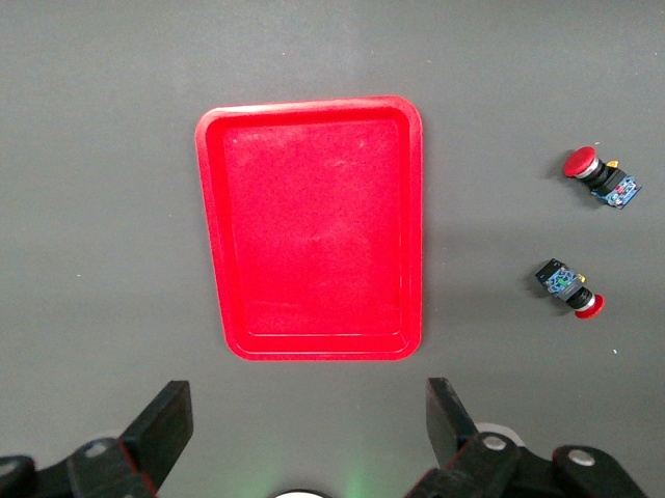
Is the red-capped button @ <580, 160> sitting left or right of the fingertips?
right
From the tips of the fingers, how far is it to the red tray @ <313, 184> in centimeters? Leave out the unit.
37.2
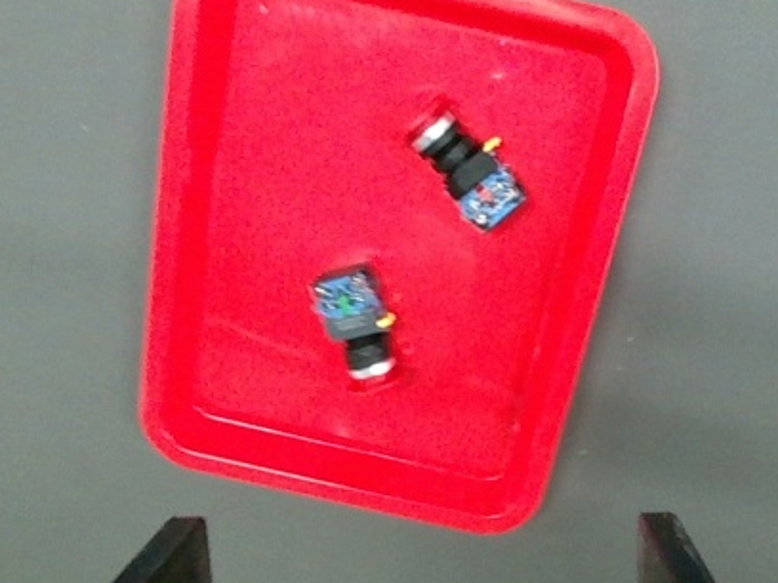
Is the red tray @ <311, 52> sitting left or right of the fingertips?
left
